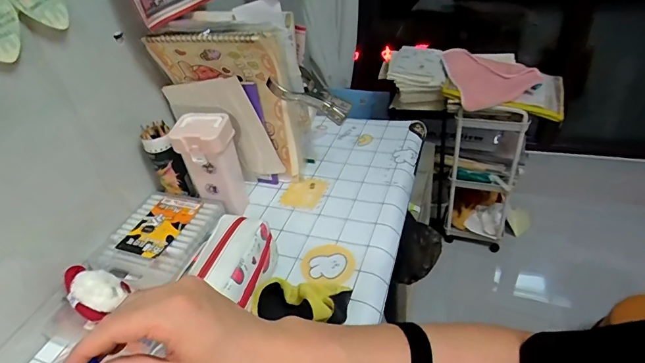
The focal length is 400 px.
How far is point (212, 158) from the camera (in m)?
0.620
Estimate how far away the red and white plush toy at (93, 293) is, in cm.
52.5
